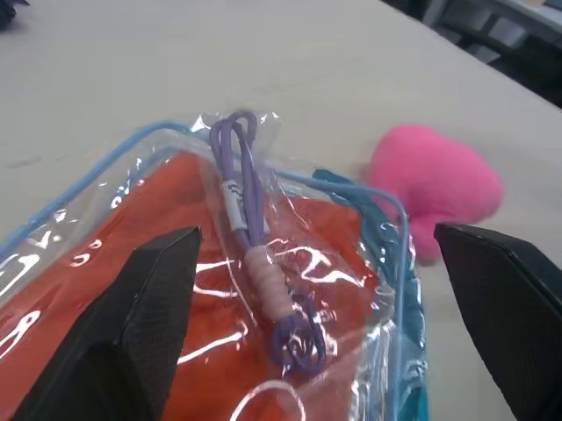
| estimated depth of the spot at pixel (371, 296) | 14.9 centimetres |
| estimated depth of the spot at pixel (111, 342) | 5.5 centimetres |
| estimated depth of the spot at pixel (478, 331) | 7.9 centimetres |
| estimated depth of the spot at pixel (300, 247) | 15.3 centimetres |
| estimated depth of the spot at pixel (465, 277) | 8.5 centimetres |
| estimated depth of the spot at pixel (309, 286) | 14.2 centimetres |
